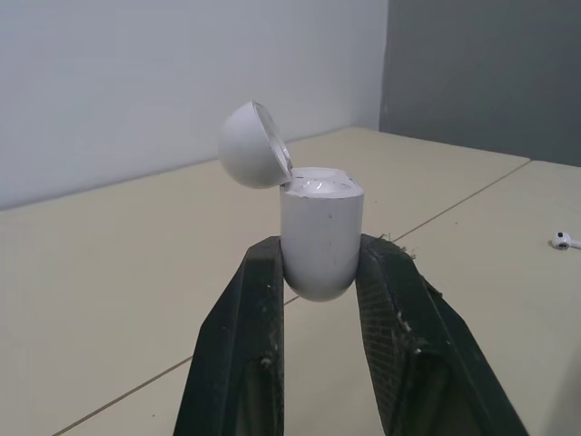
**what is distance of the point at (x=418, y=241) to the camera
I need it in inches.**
approximately 14.0 inches

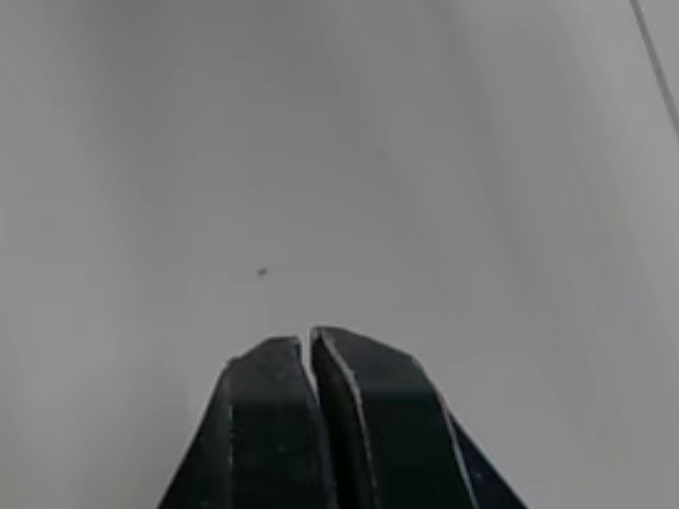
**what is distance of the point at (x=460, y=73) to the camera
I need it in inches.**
approximately 8.5 inches

